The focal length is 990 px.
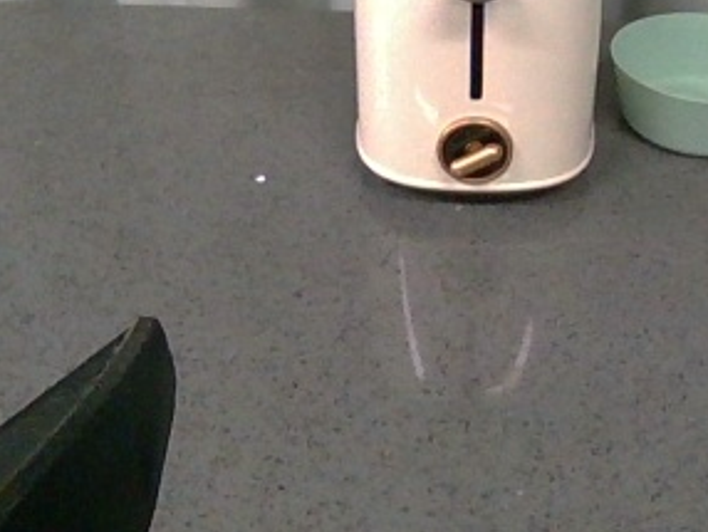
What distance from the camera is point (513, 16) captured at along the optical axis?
45.6cm

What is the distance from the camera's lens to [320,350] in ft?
1.503

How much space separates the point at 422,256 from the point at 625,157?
155 millimetres

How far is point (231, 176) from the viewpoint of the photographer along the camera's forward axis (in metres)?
0.580

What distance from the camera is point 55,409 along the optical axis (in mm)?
88

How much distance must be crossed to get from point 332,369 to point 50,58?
15.59 inches

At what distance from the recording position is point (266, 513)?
38.9 centimetres

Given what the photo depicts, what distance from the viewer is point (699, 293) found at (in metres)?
0.473

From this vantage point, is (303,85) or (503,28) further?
(303,85)

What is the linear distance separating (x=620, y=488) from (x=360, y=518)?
0.100 metres

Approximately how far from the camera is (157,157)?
1.976 ft

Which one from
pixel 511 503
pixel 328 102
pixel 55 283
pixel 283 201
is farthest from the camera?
pixel 328 102

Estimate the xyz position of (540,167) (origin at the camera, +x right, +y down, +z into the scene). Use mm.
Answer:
(99, -52, 515)

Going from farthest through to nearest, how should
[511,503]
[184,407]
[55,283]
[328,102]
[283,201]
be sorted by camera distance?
1. [328,102]
2. [283,201]
3. [55,283]
4. [184,407]
5. [511,503]

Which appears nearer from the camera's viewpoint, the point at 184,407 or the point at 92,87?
the point at 184,407

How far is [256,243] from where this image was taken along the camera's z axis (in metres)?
0.528

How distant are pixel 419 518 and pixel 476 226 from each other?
192mm

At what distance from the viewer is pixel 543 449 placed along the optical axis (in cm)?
40.4

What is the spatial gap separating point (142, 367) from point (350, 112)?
546 mm

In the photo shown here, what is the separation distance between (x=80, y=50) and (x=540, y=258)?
40.0 cm

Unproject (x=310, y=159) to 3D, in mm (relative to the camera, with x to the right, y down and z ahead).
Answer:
(-25, -64, 590)

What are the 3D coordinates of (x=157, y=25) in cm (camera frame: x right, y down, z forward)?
(-14.9, -18.4, 76.0)

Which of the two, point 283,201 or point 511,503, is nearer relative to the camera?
point 511,503
